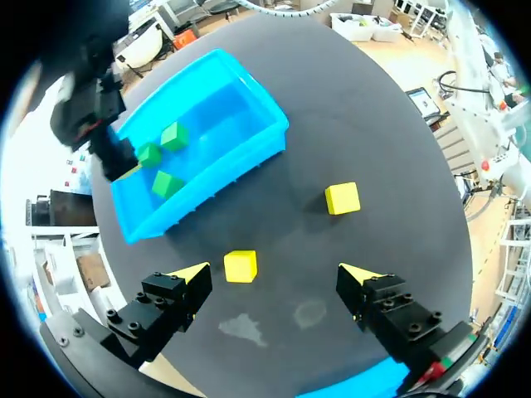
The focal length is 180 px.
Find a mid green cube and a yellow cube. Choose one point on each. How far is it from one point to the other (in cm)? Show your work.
Mid green cube: at (150, 157), depth ≈ 20.2 cm
Yellow cube: at (342, 195), depth ≈ 17.2 cm
Offset in the image plane ≈ 25.7 cm
Depth offset = 20.2 - 17.2 = 3.0 cm
Distance = √(offset in the image plane² + depth offset²) = √(25.7² + 3.0²) = 25.9 cm
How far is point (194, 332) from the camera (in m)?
0.21
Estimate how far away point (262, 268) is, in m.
0.21
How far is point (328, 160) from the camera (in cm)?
20.8
